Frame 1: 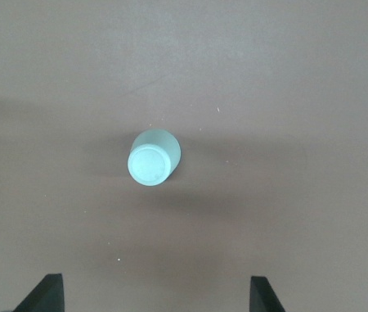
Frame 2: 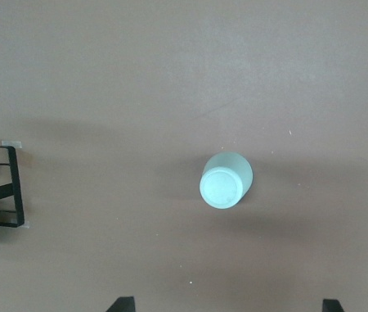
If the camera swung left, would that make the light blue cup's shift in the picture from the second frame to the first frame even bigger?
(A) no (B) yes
(A)
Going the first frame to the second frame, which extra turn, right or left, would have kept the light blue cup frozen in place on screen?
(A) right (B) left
(A)
